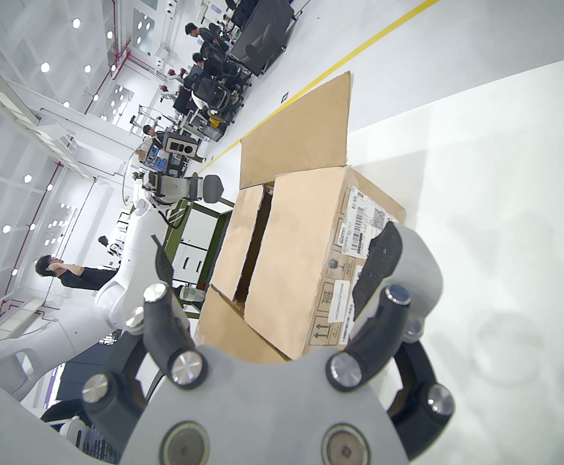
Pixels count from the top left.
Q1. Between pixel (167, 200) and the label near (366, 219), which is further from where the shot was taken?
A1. Pixel (167, 200), by depth.

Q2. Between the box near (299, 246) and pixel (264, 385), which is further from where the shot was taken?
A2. The box near (299, 246), by depth.

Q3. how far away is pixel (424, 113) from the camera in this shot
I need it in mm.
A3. Maybe 352 millimeters.

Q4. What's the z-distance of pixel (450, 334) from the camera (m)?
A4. Estimated at 0.238 meters.

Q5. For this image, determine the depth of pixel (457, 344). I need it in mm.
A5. Maybe 229 millimeters.

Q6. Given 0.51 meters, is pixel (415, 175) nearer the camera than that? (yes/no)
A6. Yes.

